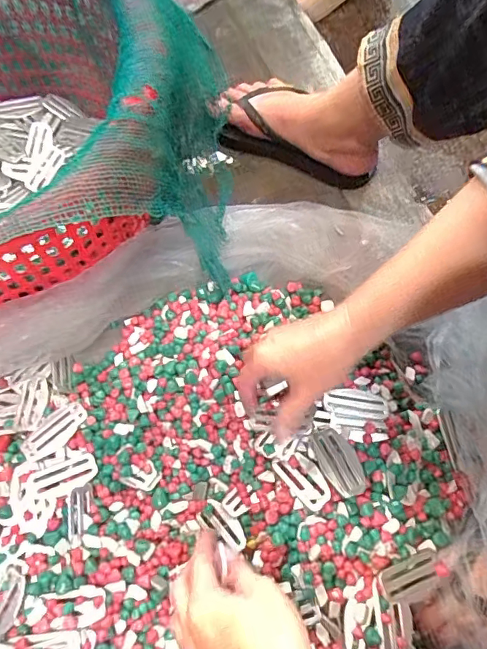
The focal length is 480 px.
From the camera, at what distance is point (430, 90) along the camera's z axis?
402 millimetres

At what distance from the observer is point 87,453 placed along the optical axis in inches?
18.20

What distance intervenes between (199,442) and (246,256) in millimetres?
211

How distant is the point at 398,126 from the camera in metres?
0.461

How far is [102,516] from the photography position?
0.442 m

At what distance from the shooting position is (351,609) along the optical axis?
38.4cm

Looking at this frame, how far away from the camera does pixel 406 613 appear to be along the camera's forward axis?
379 millimetres

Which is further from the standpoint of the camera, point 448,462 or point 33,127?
point 33,127

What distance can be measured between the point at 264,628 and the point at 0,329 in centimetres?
35.4

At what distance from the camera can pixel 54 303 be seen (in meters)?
0.487

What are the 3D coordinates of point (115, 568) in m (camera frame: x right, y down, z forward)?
(-0.111, 0.211, 0.418)

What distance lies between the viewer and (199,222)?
52.5 cm

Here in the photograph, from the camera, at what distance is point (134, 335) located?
51.4 cm

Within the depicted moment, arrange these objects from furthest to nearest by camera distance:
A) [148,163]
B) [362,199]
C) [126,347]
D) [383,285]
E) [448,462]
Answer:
[362,199] > [126,347] > [448,462] > [148,163] > [383,285]

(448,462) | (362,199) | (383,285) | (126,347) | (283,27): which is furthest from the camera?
(283,27)

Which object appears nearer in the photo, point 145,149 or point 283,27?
point 145,149

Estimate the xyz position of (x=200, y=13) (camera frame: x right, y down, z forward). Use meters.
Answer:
(-0.064, -0.466, 0.725)

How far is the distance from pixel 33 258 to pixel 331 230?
298 mm

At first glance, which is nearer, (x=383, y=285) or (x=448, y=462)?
(x=383, y=285)

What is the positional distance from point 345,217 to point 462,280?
227 mm

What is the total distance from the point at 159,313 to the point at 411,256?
284 millimetres

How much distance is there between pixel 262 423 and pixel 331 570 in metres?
0.131

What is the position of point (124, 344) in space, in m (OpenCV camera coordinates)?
(-0.125, 0.021, 0.510)
